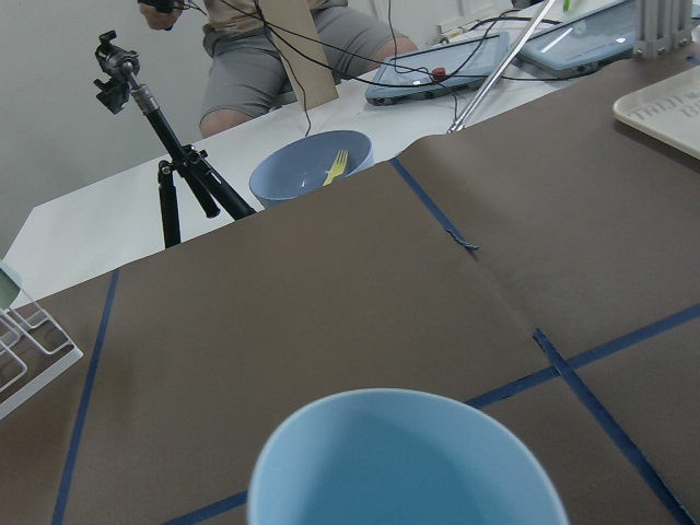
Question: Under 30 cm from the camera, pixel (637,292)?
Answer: no

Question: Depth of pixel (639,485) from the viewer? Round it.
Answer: approx. 29 cm

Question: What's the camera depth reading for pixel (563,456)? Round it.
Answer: approx. 32 cm

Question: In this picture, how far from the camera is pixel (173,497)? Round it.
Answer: approx. 38 cm

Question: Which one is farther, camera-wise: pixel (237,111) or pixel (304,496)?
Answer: pixel (237,111)

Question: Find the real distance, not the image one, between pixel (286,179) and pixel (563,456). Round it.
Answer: approx. 62 cm

